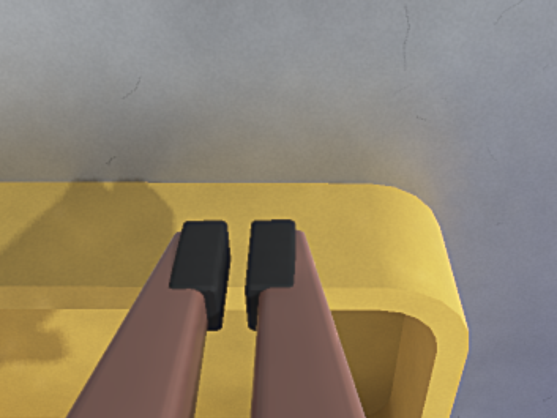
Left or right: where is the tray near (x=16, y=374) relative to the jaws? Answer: Left.
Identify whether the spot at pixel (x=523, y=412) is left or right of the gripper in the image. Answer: Right.
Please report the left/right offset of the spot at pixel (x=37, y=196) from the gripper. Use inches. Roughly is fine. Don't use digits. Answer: Left: two inches.
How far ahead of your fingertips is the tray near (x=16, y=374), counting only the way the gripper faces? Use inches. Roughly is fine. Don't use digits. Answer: Two inches.
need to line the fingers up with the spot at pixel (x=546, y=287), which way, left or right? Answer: Right.
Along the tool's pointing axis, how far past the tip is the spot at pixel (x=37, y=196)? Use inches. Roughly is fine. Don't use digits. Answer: Two inches.
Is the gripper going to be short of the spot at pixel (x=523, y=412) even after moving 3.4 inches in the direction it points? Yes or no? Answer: No.
